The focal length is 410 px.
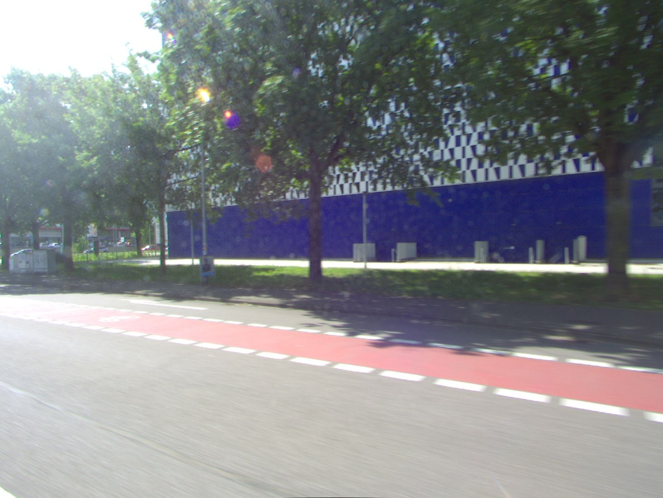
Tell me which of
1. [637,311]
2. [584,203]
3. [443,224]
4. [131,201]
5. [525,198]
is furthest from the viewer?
[131,201]

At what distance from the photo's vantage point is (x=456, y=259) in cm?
2697

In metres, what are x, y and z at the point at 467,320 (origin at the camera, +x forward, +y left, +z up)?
(9.22, -3.09, -1.55)

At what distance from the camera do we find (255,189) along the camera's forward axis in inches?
697

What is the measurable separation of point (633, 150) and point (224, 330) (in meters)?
11.0

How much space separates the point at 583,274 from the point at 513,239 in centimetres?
917

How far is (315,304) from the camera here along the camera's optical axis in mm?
12040

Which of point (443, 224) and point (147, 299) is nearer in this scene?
point (147, 299)

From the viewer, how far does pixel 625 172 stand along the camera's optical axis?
35.1 feet

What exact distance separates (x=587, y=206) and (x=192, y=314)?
22.3 meters

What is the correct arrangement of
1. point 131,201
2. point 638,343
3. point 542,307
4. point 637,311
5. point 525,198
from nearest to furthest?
point 638,343 → point 637,311 → point 542,307 → point 525,198 → point 131,201

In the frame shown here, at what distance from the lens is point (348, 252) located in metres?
31.6

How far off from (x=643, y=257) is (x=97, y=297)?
26144 mm

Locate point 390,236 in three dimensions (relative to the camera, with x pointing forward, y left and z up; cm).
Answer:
(2964, -434, 89)

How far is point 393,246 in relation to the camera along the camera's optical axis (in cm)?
2953

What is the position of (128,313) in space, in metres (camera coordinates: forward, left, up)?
(10.82, 5.41, -1.64)

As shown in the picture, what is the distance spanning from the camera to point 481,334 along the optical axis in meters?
7.95

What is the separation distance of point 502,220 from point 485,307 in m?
16.4

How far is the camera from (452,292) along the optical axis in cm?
1355

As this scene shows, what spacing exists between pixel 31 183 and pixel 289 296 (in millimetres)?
24674

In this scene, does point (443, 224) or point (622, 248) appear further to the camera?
point (443, 224)

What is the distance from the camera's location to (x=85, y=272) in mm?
25798
